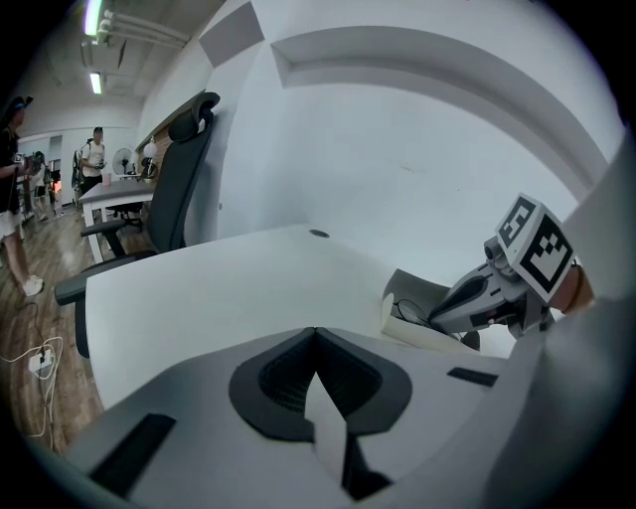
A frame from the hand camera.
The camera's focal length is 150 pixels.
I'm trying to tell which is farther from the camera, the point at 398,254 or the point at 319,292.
point at 398,254
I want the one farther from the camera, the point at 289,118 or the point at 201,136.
point at 289,118
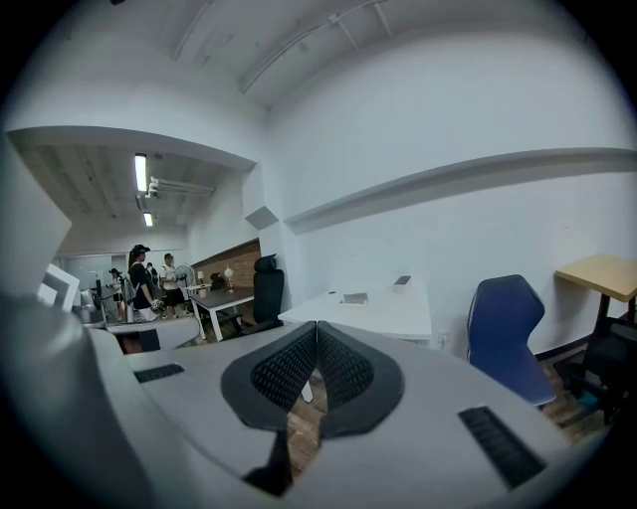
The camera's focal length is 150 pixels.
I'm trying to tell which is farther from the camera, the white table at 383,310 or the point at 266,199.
point at 266,199
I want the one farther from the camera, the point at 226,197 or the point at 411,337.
point at 226,197
